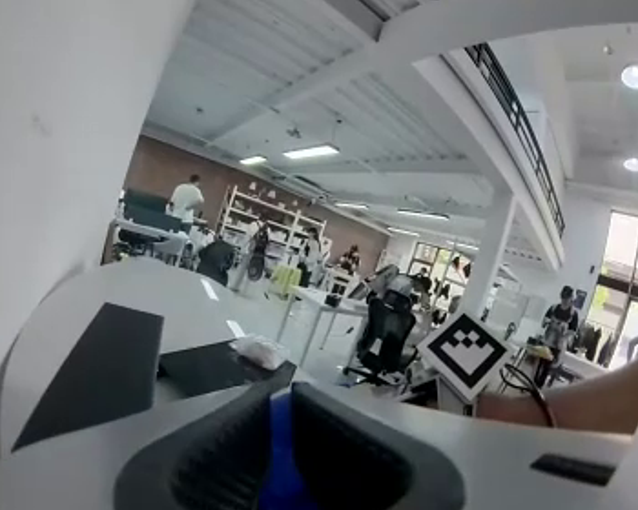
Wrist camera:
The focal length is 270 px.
Distance of the spot at pixel column 303, row 354 from the lens? -> Around 8.7ft.
Which is closer to where the photo was taken from, the spot at pixel column 66, row 128 or the spot at pixel column 161, row 244? -> The closer one is the spot at pixel column 66, row 128.
Which of the spot at pixel column 420, row 130 and the spot at pixel column 245, row 168 is at the greater distance from the camera? -> The more distant is the spot at pixel column 245, row 168.
Work out how far the spot at pixel column 487, row 279 is from the camera's viewpoint. -> It's about 9.8ft away.
